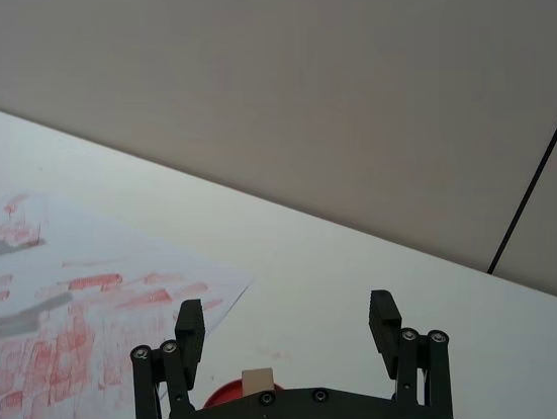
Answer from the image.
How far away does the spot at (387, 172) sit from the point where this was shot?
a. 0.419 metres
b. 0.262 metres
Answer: a
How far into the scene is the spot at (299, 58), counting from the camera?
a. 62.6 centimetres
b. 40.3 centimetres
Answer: b
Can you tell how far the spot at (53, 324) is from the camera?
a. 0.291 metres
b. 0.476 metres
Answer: a
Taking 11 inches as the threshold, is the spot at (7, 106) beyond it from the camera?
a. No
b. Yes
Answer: b
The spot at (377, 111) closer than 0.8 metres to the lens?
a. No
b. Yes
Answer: b
